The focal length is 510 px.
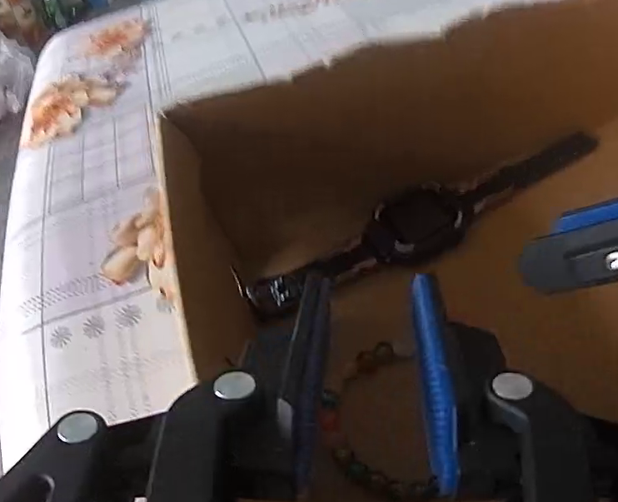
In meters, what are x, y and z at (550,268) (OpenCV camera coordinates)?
(0.065, 0.006, 0.128)

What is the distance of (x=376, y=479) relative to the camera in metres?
0.208

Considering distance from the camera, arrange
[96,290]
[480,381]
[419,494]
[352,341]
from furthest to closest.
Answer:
[96,290] > [352,341] > [419,494] > [480,381]

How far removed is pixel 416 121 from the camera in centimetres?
24.9

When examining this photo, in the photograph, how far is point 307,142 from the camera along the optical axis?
0.242m

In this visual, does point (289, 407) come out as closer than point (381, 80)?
Yes

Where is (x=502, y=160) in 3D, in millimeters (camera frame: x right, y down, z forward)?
(116, -53, 289)

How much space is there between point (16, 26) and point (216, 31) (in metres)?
1.551

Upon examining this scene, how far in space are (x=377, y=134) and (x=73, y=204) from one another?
0.237 meters

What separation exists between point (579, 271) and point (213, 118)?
162 millimetres

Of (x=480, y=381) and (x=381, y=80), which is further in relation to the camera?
(x=381, y=80)

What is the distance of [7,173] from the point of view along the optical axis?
1.203m

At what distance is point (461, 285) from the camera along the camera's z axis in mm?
257

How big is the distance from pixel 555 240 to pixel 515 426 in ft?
0.239

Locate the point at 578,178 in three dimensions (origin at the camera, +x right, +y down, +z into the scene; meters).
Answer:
(0.162, -0.040, 0.277)

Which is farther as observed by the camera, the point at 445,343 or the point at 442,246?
the point at 442,246

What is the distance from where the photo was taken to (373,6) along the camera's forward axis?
447 mm

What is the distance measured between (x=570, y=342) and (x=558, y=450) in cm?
18.6

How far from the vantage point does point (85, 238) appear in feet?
1.084

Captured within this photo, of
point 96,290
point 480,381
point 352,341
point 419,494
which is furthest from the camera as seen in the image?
point 96,290

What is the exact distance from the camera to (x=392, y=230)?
27.0 cm

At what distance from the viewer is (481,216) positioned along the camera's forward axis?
27.7 centimetres

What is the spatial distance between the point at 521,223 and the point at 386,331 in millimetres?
99
